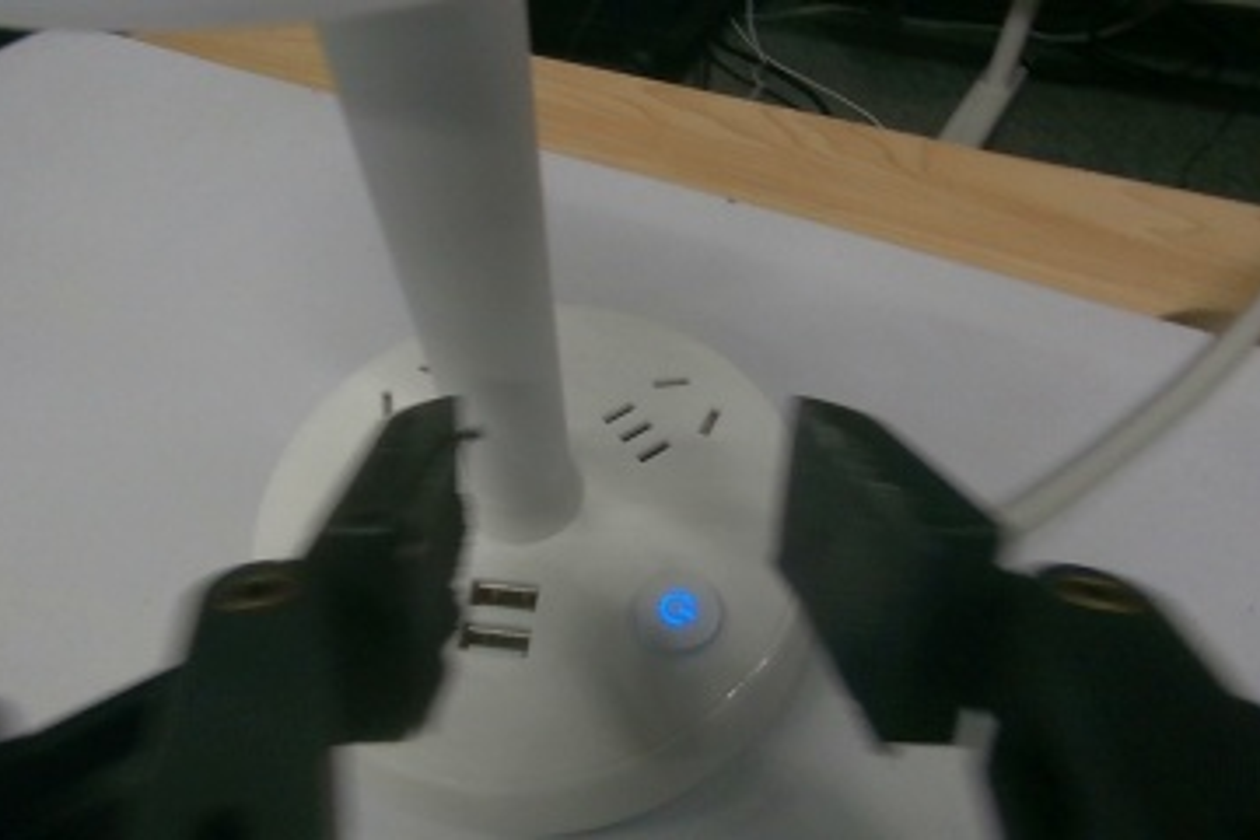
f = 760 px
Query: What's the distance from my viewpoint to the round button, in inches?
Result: 5.4 in.
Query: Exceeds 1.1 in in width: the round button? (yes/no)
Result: No.
